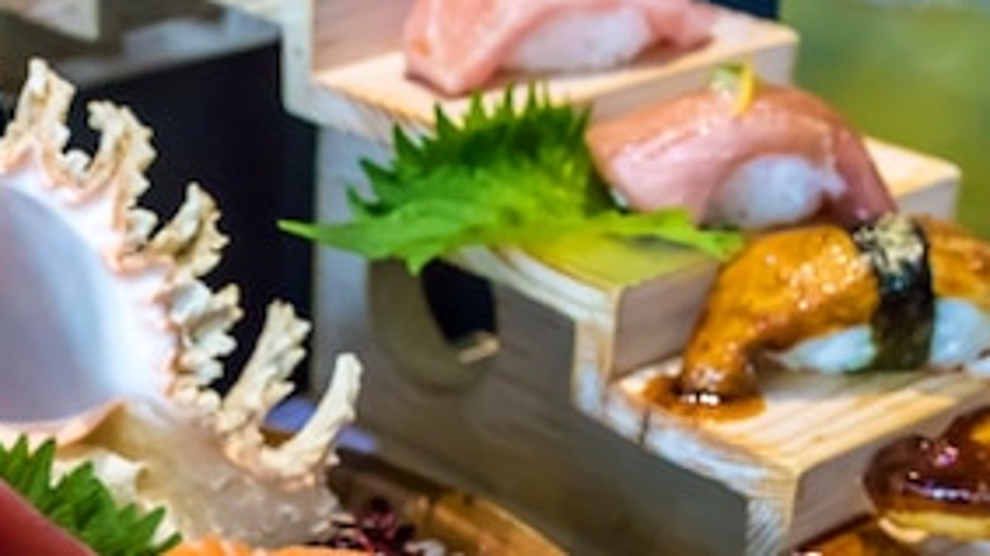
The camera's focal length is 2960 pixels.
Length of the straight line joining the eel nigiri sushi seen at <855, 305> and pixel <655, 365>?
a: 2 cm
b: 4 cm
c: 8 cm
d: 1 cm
b

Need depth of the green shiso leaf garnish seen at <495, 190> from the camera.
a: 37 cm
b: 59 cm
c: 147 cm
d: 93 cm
b

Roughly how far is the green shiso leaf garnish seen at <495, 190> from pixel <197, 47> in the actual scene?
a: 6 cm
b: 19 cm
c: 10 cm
c

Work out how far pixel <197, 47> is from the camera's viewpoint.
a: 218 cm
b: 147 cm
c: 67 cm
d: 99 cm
c

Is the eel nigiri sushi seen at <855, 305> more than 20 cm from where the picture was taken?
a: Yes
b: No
a

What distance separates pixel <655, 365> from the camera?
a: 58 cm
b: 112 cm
a

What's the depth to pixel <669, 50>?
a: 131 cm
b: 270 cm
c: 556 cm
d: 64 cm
d

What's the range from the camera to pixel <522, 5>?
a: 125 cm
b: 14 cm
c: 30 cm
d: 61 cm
d

